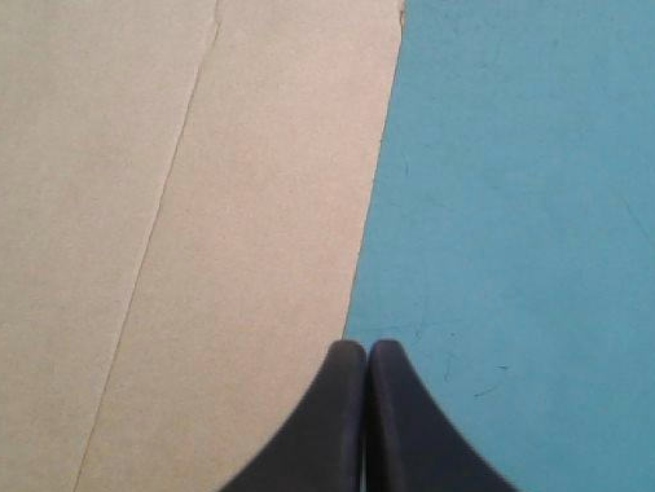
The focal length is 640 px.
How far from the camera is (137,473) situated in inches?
11.17

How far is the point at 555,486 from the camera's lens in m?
0.291

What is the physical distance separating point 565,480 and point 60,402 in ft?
0.743

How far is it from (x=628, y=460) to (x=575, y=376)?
0.043 meters

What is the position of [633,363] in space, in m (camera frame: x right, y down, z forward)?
(0.147, 0.056, 0.305)

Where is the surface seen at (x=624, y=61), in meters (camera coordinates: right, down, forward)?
(0.164, -0.102, 0.344)

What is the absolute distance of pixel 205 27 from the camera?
0.334 metres

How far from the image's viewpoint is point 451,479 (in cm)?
7.6

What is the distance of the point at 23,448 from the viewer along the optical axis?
28.4 centimetres

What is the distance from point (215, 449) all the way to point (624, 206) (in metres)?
0.232

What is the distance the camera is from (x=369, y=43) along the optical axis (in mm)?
338

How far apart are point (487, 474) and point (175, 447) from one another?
0.234m

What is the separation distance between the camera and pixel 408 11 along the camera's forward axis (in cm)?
34.4

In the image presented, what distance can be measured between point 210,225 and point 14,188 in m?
0.092

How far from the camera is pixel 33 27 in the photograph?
0.329 m

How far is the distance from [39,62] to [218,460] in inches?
8.31

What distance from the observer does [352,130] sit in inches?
12.83

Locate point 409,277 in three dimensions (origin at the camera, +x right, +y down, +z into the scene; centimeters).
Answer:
(4.0, 1.5, 31.0)
